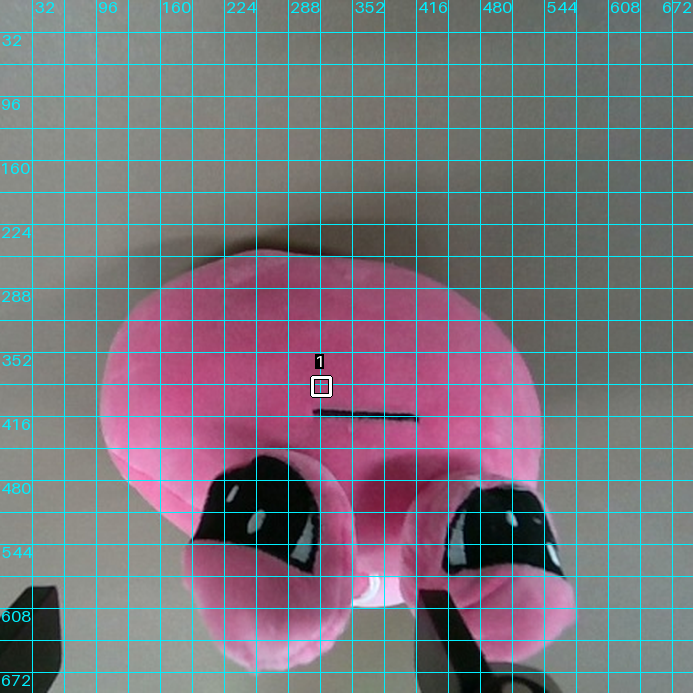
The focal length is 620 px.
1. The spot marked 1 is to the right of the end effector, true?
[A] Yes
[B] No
[A] Yes
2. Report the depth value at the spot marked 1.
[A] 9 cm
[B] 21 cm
[B] 21 cm
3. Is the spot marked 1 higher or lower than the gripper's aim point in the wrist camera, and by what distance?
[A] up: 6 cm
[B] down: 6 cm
[A] up: 6 cm
